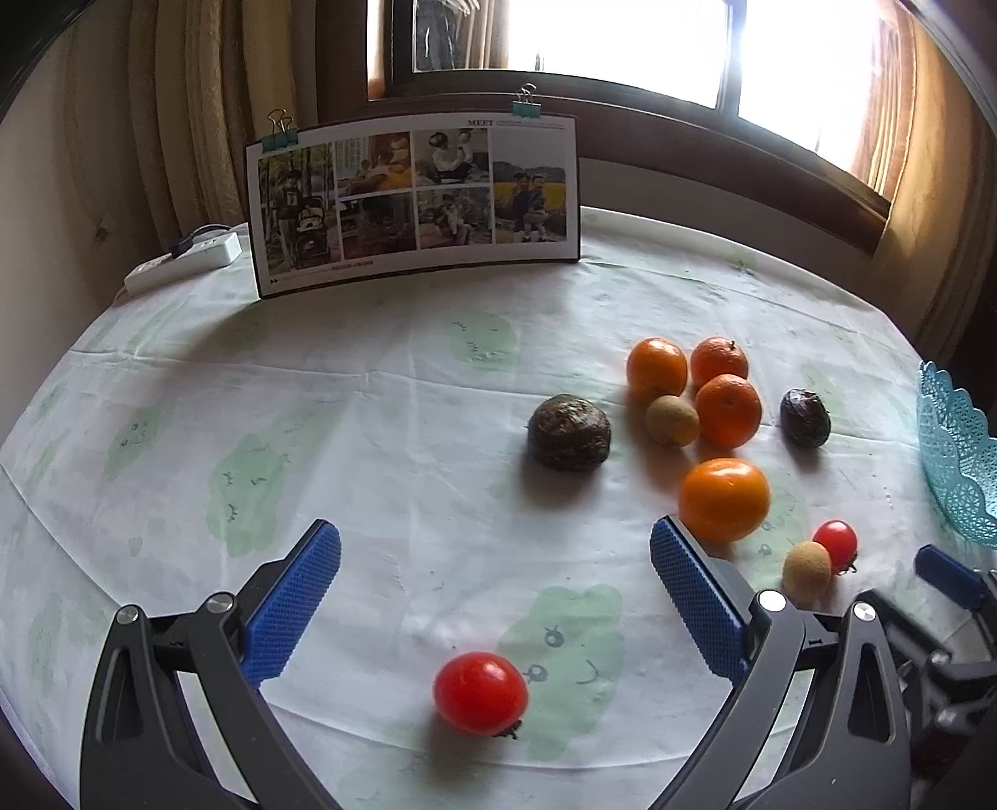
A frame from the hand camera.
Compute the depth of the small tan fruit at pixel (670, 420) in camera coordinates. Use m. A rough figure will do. 0.17m
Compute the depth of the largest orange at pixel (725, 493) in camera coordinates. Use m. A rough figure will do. 0.13m
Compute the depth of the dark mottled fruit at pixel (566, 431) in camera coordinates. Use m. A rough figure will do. 0.16m
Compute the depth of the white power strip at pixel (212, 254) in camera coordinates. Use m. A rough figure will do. 0.33m
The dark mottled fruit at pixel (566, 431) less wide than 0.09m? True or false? true
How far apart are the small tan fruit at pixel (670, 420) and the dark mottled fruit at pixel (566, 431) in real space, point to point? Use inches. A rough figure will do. 2in
